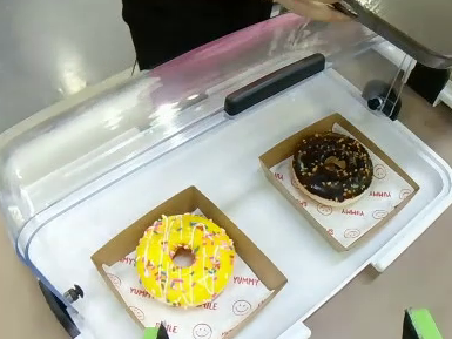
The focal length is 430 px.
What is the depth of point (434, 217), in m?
0.464
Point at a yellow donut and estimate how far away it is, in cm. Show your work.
Location: (194, 285)
Opposite edges: (136, 260), (234, 260)
Size in pixels = 234 - 136 = 98 px
Real size ~ 9.3 cm
Distance from the camera = focal length * real size / size in pixels = 430 * 9.3 / 98 = 40.8 cm
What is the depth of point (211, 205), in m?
0.427
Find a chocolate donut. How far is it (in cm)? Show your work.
Location: (331, 167)
Opposite edges: (292, 168), (372, 168)
Size in pixels = 372 - 292 = 80 px
Real size ~ 9.3 cm
Distance from the camera = focal length * real size / size in pixels = 430 * 9.3 / 80 = 50.0 cm
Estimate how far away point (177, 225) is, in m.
0.406
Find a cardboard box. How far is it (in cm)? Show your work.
Location: (284, 149)
Opposite edges: (294, 133), (383, 223)
Size in pixels = sqrt((383 - 294)**2 + (223 - 133)**2) = 127 px
Real size ~ 14.6 cm
Distance from the camera = focal length * real size / size in pixels = 430 * 14.6 / 127 = 49.4 cm
